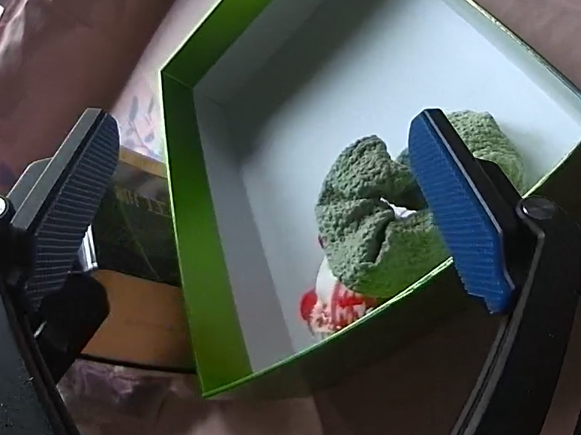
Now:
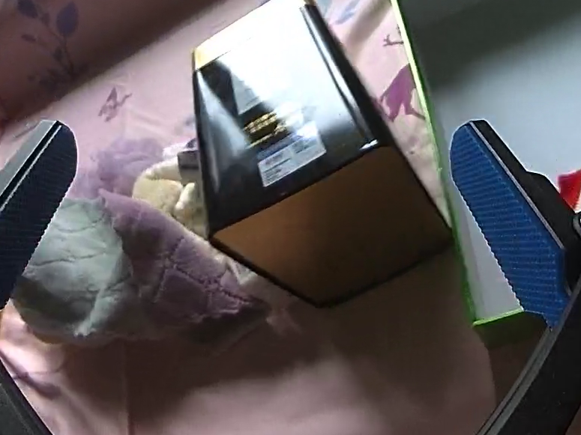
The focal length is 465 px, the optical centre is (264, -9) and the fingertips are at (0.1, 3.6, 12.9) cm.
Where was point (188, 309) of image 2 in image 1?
[107, 394]
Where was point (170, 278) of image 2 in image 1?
[87, 375]
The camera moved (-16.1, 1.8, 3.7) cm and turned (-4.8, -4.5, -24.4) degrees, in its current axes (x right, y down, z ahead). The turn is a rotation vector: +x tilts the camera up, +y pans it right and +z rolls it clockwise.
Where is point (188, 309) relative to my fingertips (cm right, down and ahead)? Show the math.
Same point in image 1: (107, 394)
Lens distortion: too large to triangulate
Depth: about 22.8 cm
Right of the camera: about -4.6 cm
Down from the camera: about 19.1 cm
From the fingertips = (right, down, depth) - fingertips = (-4.6, 19.1, 22.8) - (0.1, 3.6, 12.9) = (-4.7, 15.5, 9.9) cm
Between the fingers? no
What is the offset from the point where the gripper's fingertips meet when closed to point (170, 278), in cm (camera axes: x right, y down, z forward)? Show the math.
Same point in image 1: (87, 375)
Lens distortion: too large to triangulate
Depth: about 23.8 cm
Right of the camera: about -5.7 cm
Down from the camera: about 17.4 cm
From the fingertips = (right, down, depth) - fingertips = (-5.7, 17.4, 23.8) - (0.1, 3.6, 12.9) = (-5.8, 13.8, 10.9) cm
Between the fingers? no
